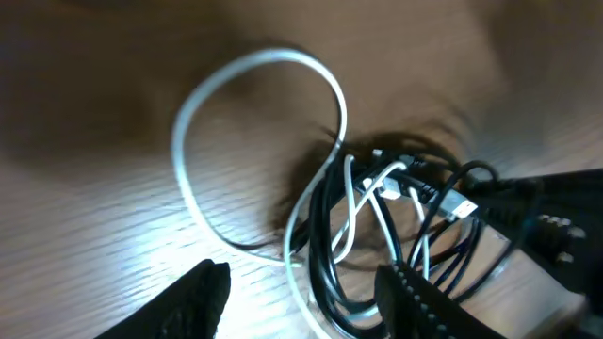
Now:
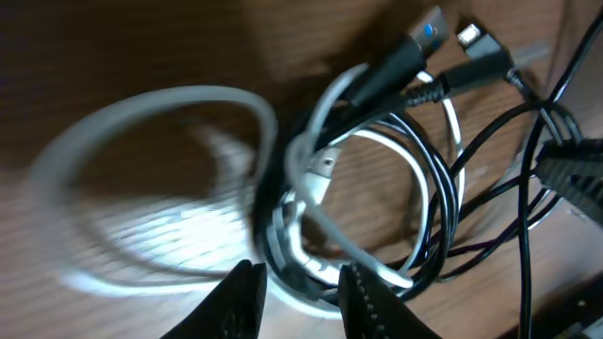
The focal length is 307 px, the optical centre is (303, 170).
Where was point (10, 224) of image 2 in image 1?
[61, 285]
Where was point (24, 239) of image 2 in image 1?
[68, 296]
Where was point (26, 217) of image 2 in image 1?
[71, 279]
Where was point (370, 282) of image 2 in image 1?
on the gripper
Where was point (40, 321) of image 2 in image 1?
out of view
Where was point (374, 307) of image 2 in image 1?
on the gripper
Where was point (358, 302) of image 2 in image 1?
on the gripper
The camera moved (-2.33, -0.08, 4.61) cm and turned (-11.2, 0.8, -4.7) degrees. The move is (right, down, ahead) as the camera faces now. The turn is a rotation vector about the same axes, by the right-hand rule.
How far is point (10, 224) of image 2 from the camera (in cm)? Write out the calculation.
Same point in image 1: (61, 285)
Lens distortion: small
Without the rotation = (61, 285) rotated by (11.2, -0.8, 4.7) degrees = (59, 202)
Disparity in x = 59 − 10 = 49 px
Pixels from centre = 59 − 303 = -244 px
Depth = (focal length × move right − pixels from centre × move ahead) ÷ disparity = (307 × (-2.33) − (-244) × 4.61) ÷ 49 = (-715.31 − (-1124.84)) ÷ 49 = 409.53 ÷ 49 = 8.4 cm
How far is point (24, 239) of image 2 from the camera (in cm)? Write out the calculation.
Same point in image 1: (68, 296)
Lens distortion: small
Without the rotation = (68, 296) rotated by (11.2, -0.8, 4.7) degrees = (67, 213)
Disparity in x = 67 − 24 = 43 px
Pixels from centre = 67 − 303 = -236 px
Depth = (focal length × move right − pixels from centre × move ahead) ÷ disparity = (307 × (-2.33) − (-236) × 4.61) ÷ 43 = (-715.31 − (-1087.96)) ÷ 43 = 372.65 ÷ 43 = 8.7 cm
